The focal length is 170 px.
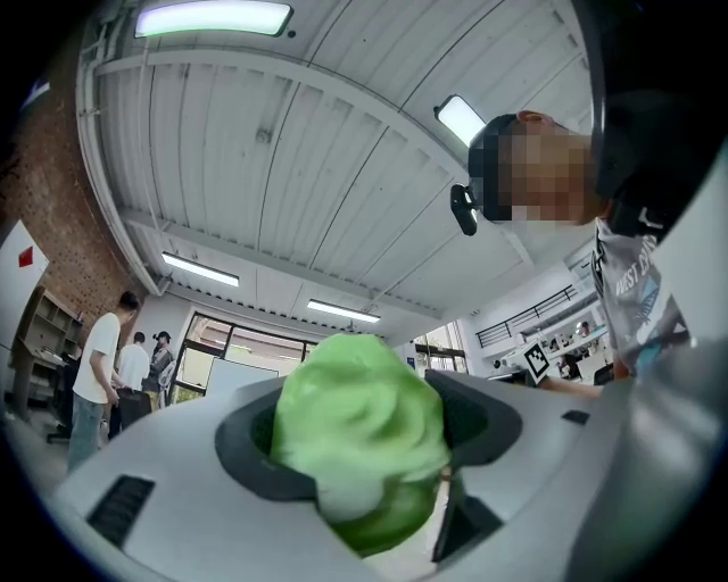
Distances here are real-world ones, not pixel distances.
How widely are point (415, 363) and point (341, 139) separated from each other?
215.58 inches

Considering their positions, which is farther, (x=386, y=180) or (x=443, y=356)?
(x=443, y=356)

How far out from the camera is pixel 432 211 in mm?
1636

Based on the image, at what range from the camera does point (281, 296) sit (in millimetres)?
2901

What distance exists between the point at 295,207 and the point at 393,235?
1.098 m

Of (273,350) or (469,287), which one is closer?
(469,287)

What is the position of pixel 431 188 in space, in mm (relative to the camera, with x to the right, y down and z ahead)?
(602, -971, 1422)

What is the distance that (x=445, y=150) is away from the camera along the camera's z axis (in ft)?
3.189

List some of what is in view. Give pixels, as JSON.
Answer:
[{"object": "green cabbage", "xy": [358, 420]}]

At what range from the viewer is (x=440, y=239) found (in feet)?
6.330

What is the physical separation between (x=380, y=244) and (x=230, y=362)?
123.39 inches

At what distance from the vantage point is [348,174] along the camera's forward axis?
132.8 centimetres

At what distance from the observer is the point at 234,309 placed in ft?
10.033

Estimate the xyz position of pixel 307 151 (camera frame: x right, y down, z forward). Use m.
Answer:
(-0.491, -1.144, 1.137)

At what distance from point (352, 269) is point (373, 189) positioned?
45.64 inches

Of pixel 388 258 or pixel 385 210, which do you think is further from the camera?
pixel 388 258

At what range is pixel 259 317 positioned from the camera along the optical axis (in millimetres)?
3292

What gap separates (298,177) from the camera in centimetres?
131.8
